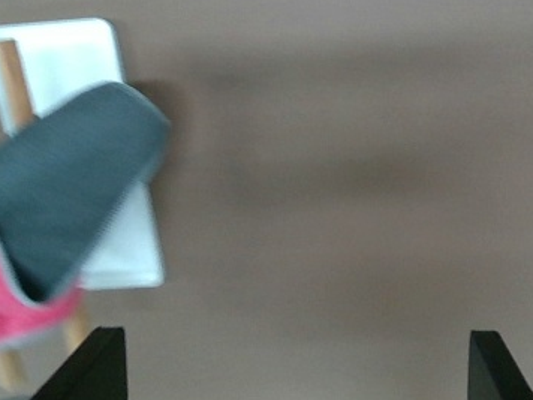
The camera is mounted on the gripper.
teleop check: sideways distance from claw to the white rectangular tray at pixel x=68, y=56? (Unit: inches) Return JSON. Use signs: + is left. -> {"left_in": 8.2}
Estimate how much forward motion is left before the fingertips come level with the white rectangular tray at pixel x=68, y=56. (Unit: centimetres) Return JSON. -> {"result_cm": 31.1}
